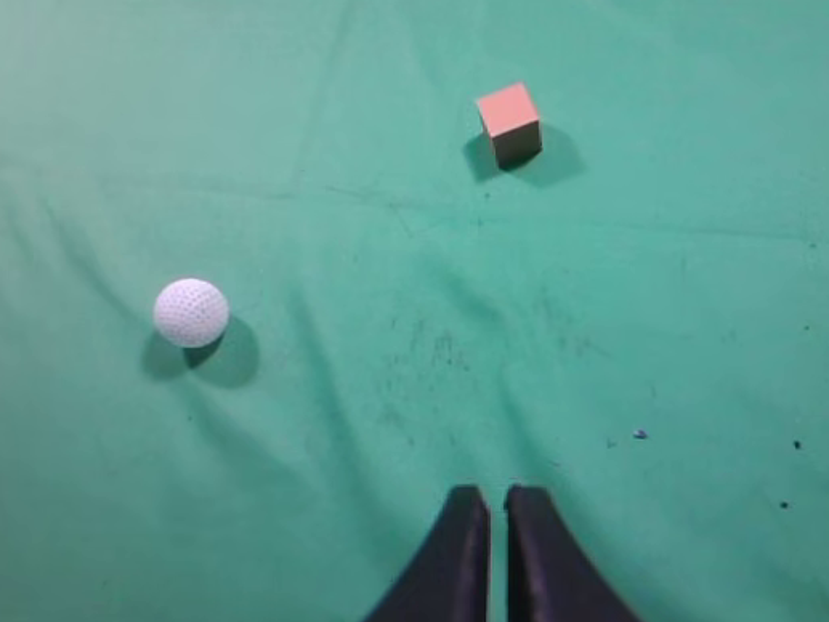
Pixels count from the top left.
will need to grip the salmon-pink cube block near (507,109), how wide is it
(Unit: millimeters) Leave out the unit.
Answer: 31
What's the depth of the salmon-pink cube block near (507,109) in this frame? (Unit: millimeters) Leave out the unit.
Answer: 474
